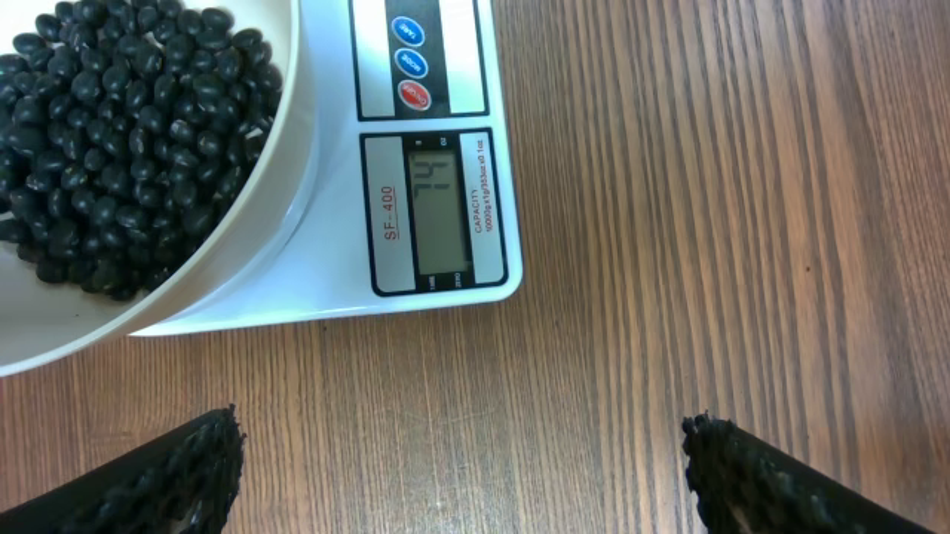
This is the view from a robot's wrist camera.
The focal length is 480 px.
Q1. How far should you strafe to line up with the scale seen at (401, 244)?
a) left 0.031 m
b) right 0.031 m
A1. a

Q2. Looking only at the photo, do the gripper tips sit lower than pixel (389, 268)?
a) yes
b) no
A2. a

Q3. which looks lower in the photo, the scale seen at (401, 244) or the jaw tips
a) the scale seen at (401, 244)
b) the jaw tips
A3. b

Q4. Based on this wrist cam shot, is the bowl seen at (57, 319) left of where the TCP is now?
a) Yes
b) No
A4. a

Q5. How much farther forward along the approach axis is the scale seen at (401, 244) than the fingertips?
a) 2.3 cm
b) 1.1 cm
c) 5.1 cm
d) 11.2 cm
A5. d

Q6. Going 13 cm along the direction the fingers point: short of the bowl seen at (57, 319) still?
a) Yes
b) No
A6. b

